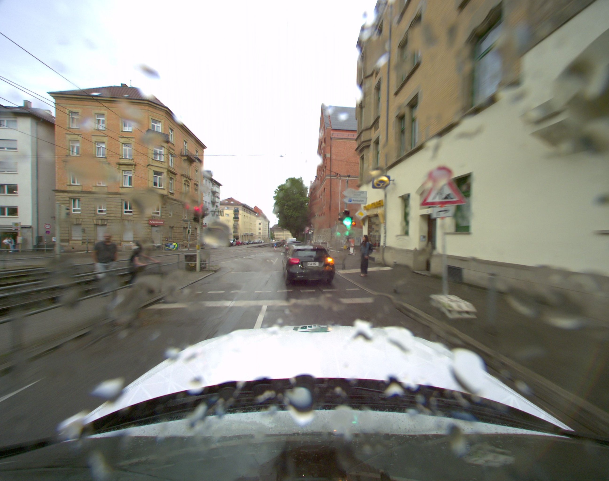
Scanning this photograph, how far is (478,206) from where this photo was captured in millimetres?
6300

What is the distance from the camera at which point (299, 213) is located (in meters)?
60.6

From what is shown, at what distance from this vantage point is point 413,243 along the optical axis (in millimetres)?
9593

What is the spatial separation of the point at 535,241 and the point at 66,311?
33.3ft

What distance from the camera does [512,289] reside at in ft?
17.1

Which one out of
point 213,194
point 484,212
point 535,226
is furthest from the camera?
point 213,194

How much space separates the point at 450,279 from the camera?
23.7ft

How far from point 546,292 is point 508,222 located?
1702 millimetres

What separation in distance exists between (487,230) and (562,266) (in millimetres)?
1833

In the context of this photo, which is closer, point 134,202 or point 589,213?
point 589,213

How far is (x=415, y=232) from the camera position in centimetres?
953

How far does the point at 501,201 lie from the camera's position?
563cm

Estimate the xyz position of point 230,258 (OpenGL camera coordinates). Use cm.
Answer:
(-693, -167, -2019)

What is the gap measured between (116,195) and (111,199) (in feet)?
2.39

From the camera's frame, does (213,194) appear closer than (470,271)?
No

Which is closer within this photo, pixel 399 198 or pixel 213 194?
pixel 399 198

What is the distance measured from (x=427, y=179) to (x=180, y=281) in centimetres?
1008

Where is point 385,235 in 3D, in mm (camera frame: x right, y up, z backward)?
(4169, 176, -12415)

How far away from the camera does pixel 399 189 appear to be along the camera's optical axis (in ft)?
35.7

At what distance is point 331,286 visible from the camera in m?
7.79

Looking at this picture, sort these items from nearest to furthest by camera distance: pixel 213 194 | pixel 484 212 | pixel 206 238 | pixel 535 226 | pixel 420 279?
1. pixel 535 226
2. pixel 484 212
3. pixel 420 279
4. pixel 206 238
5. pixel 213 194

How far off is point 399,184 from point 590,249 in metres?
7.48

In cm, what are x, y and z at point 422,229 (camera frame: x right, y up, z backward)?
(475, 39, -948)
